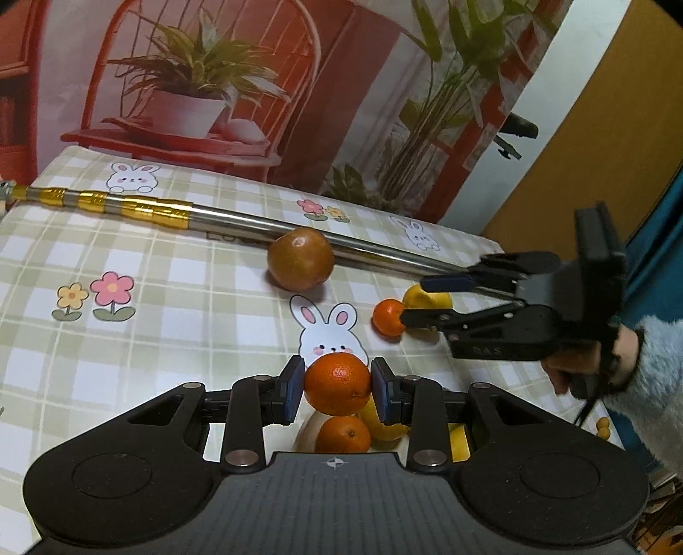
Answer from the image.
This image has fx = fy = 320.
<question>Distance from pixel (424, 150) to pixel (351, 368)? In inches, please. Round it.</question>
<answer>Close to 28 inches.</answer>
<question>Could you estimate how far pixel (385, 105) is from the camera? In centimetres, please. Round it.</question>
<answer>Somewhere near 59 centimetres.</answer>
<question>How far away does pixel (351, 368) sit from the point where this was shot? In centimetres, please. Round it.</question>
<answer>Roughly 13 centimetres from the viewpoint.</answer>
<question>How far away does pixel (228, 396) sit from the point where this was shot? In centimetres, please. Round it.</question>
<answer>The depth is 9 centimetres.</answer>
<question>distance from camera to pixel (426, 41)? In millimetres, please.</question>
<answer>Looks like 483 millimetres.</answer>
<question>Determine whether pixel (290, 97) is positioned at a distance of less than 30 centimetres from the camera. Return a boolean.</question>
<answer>false</answer>
